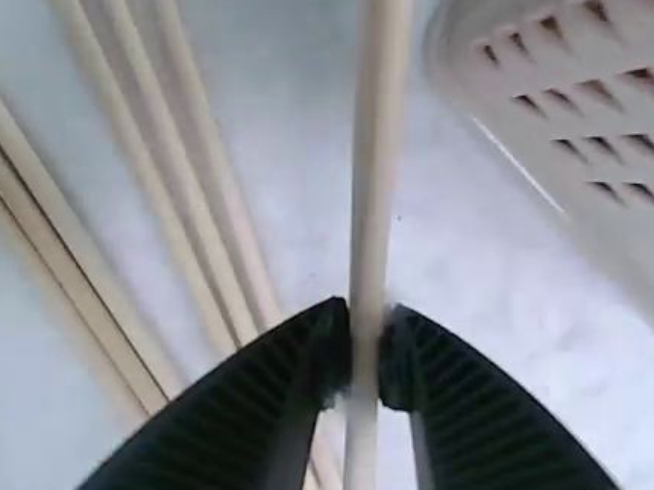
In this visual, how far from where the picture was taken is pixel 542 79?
15.6cm

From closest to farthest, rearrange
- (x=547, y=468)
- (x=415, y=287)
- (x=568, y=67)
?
(x=547, y=468), (x=568, y=67), (x=415, y=287)

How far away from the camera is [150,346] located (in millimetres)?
186

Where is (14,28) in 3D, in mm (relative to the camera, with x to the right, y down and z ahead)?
(-75, -52, 168)

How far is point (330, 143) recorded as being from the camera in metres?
0.193

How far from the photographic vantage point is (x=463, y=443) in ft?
0.305

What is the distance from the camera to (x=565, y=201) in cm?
20.8

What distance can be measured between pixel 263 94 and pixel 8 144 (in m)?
0.063

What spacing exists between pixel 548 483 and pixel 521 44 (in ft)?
0.332

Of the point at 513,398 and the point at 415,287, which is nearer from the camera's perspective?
the point at 513,398

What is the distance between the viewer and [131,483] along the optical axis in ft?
0.284

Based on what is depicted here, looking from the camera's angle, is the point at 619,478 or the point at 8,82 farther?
the point at 619,478

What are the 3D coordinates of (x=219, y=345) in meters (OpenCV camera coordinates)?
(-0.029, 0.027, 0.191)

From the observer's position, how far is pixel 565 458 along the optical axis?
0.285ft

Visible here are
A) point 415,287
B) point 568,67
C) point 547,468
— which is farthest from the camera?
point 415,287

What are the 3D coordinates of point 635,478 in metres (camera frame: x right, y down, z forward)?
(0.106, 0.080, 0.237)

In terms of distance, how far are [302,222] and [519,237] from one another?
0.070 meters

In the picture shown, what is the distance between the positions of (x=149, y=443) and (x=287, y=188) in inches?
4.21

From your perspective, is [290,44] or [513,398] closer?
[513,398]

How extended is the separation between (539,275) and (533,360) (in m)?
0.027

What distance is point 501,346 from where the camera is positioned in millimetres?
216

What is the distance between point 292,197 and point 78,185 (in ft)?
0.179

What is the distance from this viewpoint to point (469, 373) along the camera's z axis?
0.108 metres
